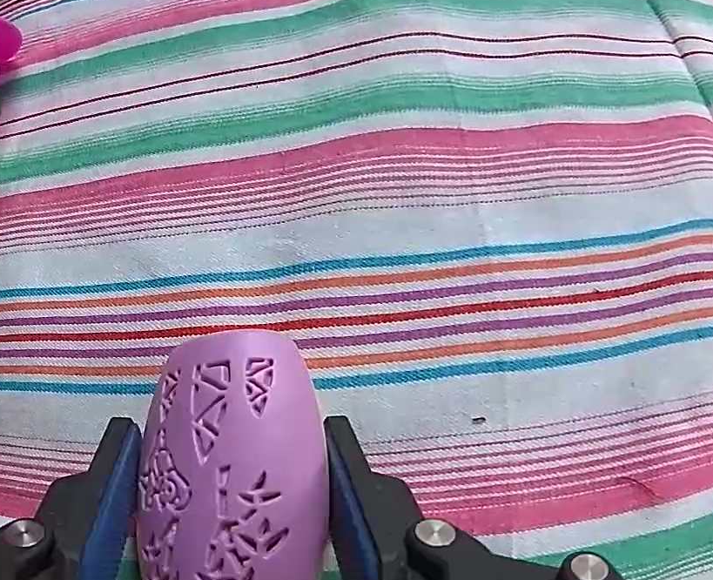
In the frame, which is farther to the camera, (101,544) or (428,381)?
(428,381)

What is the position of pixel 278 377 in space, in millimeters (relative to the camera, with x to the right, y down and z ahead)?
(-16, 18, 107)

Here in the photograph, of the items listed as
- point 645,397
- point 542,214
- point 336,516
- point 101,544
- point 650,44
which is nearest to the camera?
point 101,544

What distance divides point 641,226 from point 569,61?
0.062 m

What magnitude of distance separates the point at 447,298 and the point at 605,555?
77 mm

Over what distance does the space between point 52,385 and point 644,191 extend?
18.3cm

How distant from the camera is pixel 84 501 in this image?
0.080 metres

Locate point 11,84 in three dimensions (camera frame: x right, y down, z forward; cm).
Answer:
(-14.2, -9.0, 18.1)

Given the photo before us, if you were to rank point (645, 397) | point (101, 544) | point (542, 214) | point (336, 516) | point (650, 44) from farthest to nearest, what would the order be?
1. point (650, 44)
2. point (542, 214)
3. point (645, 397)
4. point (336, 516)
5. point (101, 544)

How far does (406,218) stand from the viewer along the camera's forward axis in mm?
146

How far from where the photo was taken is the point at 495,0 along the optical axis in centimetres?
17.4

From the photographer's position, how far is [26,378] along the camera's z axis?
0.134 m

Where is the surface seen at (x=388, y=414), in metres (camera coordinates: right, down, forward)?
(0.008, 0.030, 0.126)

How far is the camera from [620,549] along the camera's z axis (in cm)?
10.8

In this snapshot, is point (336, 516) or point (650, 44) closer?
point (336, 516)

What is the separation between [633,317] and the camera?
130 millimetres

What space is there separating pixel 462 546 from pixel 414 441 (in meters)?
0.045

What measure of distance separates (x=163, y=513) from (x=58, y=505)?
0.83 inches

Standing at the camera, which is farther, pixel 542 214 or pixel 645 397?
pixel 542 214

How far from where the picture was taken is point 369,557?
0.078 m

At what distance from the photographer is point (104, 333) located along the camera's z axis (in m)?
0.139

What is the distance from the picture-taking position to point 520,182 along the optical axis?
0.483 feet

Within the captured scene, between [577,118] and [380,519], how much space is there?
13.2cm
